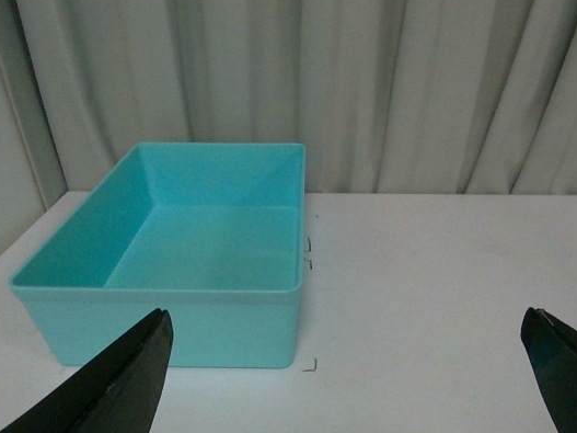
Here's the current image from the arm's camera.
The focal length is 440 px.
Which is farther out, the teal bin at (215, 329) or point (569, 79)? point (569, 79)
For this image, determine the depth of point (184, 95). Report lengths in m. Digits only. 0.598
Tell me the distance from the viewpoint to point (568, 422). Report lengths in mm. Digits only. 84
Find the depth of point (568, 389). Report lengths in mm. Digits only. 83
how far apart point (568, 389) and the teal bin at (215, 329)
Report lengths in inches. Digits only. 12.3
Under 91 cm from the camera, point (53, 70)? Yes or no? Yes
